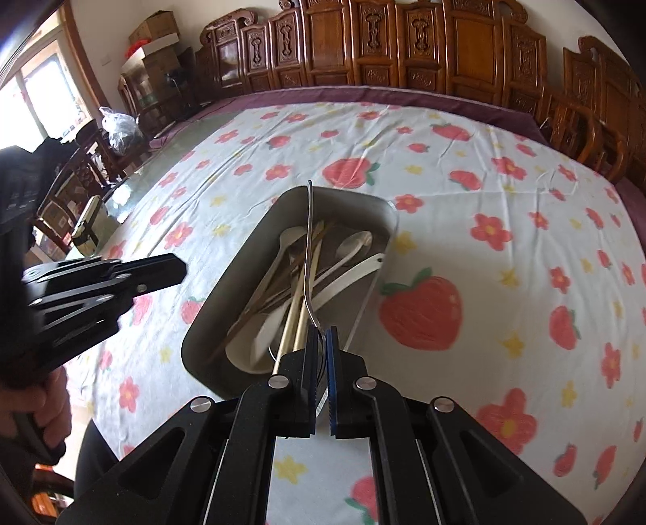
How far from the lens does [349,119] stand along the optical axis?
0.45 metres

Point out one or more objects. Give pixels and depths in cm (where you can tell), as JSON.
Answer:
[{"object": "metal fork", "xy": [309, 250], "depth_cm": 23.5}, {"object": "plastic bag", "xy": [119, 129]}, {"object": "metal tray", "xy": [226, 283], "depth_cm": 20.6}, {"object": "flowered tablecloth", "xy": [504, 242], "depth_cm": 23.1}]

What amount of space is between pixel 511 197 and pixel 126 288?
1.391 ft

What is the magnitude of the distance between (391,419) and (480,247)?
0.24 meters

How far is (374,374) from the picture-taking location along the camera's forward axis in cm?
18.8

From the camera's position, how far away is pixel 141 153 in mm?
1246

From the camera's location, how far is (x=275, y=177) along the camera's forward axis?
364 mm

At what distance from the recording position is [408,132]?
1.271 feet

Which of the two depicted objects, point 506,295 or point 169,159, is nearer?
point 506,295

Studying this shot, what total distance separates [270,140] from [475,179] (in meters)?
0.39

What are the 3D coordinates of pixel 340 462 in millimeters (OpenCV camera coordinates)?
(14, 147, 152)

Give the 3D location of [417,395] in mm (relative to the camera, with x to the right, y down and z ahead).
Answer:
(77, 98, 171)

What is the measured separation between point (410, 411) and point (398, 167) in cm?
33.7

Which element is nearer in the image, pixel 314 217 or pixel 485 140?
pixel 314 217

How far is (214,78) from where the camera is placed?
1.21 metres

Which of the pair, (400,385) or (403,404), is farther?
(400,385)

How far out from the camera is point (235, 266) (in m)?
0.21

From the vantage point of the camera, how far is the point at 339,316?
0.22m
